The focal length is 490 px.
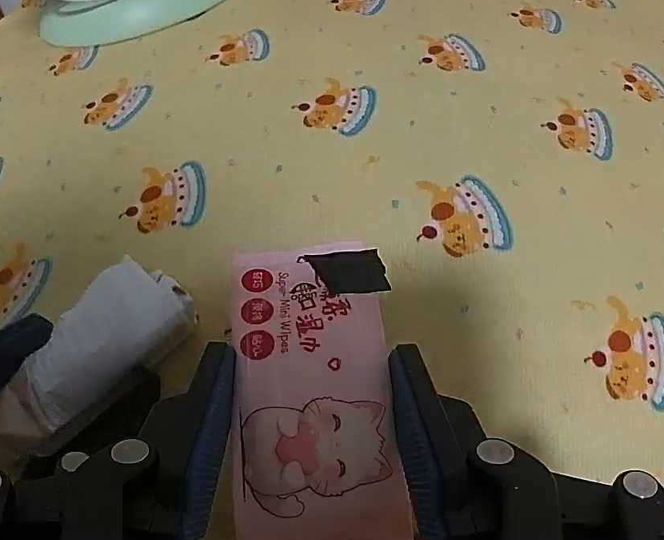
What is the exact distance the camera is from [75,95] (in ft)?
0.788

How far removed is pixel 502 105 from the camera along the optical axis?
217 millimetres

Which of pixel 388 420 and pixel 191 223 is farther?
pixel 191 223

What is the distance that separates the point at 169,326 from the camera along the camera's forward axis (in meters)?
0.140

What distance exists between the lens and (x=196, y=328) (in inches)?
6.11

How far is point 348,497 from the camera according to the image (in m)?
0.102

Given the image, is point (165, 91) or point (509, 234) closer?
point (509, 234)

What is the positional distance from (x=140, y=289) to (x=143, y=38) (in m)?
0.212

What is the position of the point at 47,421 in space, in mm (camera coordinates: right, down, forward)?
(-80, 45, 119)

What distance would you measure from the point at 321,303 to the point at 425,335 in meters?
0.041

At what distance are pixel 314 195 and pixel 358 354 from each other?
0.085 meters

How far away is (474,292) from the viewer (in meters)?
0.161

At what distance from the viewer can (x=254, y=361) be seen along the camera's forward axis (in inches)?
4.71

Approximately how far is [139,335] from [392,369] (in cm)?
7.4

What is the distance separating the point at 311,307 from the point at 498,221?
88 millimetres

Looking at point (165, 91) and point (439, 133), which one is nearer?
point (439, 133)

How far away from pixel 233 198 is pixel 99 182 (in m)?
0.066

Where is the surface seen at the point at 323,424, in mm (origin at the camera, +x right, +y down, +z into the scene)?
(-2, 36, 110)

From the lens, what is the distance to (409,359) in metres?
0.112

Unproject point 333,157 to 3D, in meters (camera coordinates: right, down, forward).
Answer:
(0.001, -0.046, 0.200)

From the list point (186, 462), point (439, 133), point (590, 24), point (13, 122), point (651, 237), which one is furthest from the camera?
point (590, 24)

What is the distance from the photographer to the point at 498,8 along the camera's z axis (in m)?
0.276

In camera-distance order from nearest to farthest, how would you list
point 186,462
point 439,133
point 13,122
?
1. point 186,462
2. point 439,133
3. point 13,122
